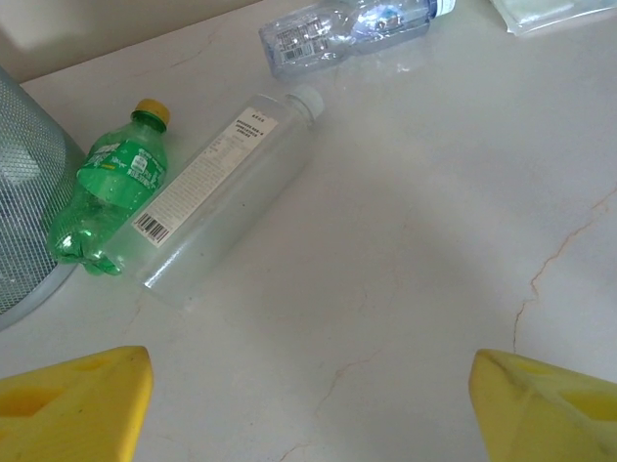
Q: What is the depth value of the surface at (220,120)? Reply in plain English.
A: The estimated depth of the surface at (220,120) from the camera is 37.9 cm.
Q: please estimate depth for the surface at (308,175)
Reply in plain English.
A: The camera sees the surface at (308,175) at a depth of 32.6 cm.
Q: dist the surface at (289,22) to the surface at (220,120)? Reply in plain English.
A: The surface at (220,120) lies at a distance from the surface at (289,22) of about 11.1 cm.
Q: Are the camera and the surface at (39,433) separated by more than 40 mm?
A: Yes.
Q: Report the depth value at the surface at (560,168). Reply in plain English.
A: From where the picture was taken, the surface at (560,168) is about 28.5 cm away.
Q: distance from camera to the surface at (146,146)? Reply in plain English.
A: The estimated depth of the surface at (146,146) from the camera is 31.5 cm.
